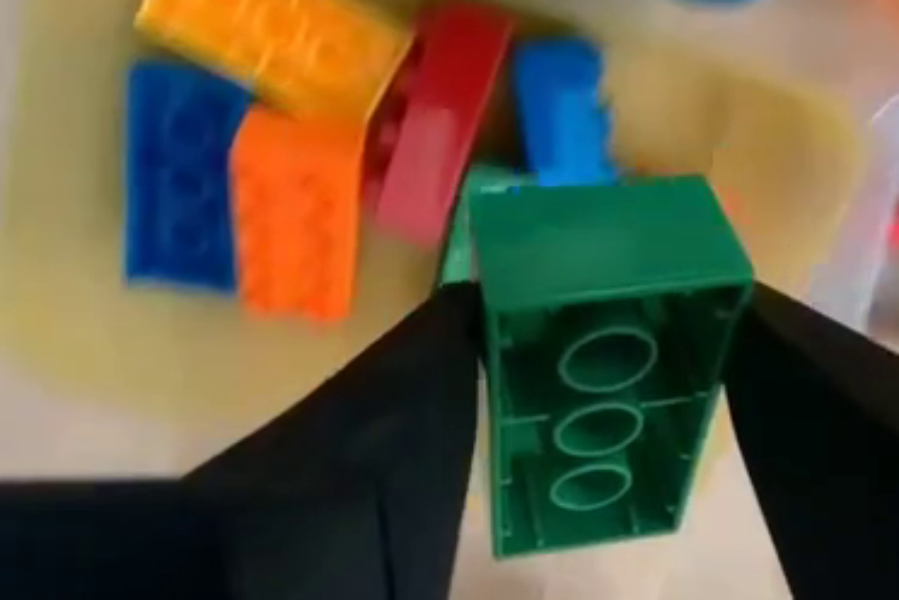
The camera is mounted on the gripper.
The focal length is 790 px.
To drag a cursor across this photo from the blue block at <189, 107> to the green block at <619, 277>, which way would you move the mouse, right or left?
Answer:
right
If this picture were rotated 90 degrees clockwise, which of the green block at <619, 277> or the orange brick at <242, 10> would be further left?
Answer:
the green block
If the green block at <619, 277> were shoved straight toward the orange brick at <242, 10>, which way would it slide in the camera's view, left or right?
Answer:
left
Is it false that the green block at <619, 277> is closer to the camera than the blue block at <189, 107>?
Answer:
no
